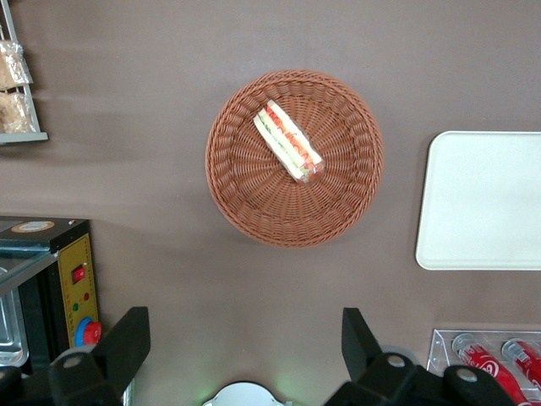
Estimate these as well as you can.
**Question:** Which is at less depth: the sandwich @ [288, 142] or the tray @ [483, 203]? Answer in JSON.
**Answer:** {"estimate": "sandwich"}

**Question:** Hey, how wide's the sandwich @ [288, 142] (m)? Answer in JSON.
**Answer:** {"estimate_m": 0.053}

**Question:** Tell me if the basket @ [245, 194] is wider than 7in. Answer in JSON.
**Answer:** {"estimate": true}

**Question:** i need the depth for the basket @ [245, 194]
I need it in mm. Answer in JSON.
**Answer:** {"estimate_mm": 598}

